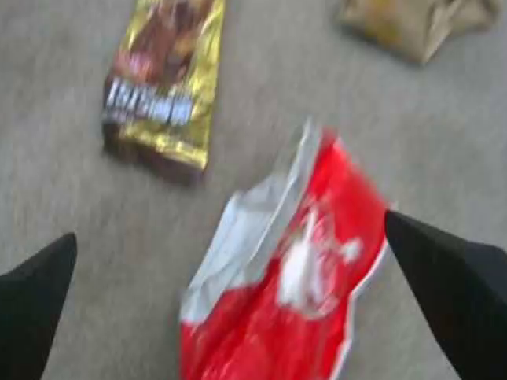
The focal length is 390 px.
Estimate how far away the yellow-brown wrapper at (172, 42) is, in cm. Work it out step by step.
Real size ≈ 7.3 cm
Edges: (124, 37), (220, 48)
Apparent size = √((220 - 124)² + (48 - 37)²) = 97 px
Distance = focal length · real size / apparent size = 390 · 7.3 / 97 = 29.4 cm
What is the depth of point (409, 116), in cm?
32.3
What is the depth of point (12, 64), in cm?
27.6
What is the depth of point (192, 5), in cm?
31.1
